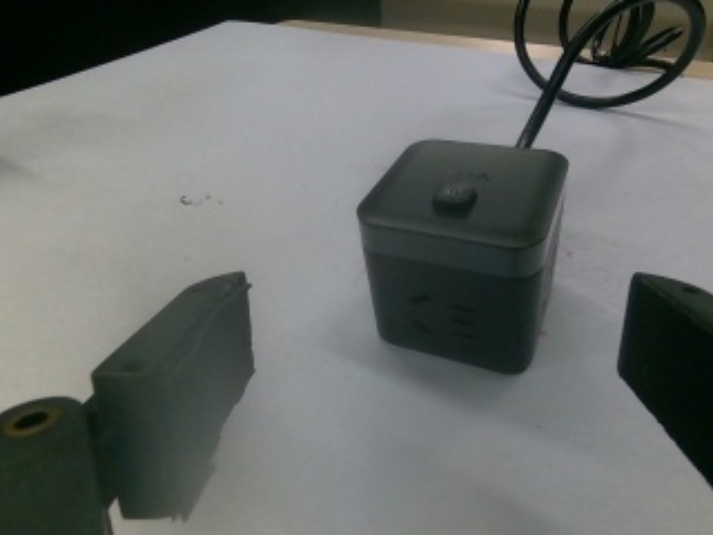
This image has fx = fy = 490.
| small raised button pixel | (x=455, y=199) |
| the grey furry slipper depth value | not in view |
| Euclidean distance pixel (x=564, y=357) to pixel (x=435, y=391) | 4.8 cm |
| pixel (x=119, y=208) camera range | 29.8 cm |
